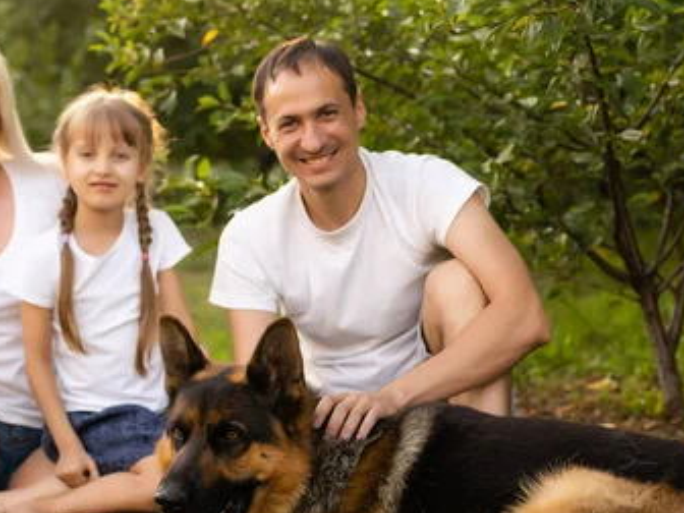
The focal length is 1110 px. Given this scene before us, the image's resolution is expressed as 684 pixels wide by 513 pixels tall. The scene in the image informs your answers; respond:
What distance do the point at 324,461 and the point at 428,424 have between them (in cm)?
36

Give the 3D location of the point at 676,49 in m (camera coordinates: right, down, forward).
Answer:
(1.49, -0.92, 5.07)

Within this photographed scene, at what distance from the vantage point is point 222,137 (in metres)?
11.4

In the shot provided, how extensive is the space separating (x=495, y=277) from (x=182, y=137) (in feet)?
21.1

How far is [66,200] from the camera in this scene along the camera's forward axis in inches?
185

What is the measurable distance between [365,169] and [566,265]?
5.80 ft

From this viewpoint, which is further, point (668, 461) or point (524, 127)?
point (524, 127)

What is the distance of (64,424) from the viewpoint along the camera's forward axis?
14.5ft

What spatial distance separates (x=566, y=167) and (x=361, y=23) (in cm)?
117

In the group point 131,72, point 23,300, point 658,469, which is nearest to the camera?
point 658,469

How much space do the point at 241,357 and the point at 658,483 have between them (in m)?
1.66

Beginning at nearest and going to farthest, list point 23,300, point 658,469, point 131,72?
point 658,469 < point 23,300 < point 131,72

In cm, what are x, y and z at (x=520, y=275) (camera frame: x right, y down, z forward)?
(63, 7, 400)

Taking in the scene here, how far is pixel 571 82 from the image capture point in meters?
4.61

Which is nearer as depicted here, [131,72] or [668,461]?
[668,461]

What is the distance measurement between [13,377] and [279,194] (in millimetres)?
1430

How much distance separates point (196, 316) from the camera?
931 cm

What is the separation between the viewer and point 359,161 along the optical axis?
420 centimetres

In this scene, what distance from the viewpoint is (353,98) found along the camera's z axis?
13.4 feet

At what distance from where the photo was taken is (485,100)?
4976mm

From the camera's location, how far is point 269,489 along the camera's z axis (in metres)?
3.50

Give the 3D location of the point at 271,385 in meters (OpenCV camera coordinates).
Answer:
(-0.23, 0.41, 3.55)

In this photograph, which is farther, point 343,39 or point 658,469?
point 343,39
